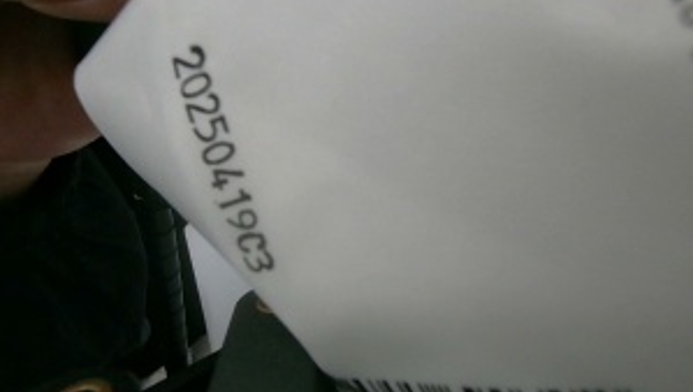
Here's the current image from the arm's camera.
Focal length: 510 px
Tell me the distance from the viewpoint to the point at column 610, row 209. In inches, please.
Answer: 1.9
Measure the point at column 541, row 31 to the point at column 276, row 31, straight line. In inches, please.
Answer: 1.2
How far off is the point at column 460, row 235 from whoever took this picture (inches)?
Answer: 2.2
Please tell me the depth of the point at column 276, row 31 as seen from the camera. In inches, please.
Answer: 2.5
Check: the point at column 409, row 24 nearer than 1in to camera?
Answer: No.
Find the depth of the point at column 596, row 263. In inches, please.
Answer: 2.0
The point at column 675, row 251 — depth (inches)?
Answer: 1.8
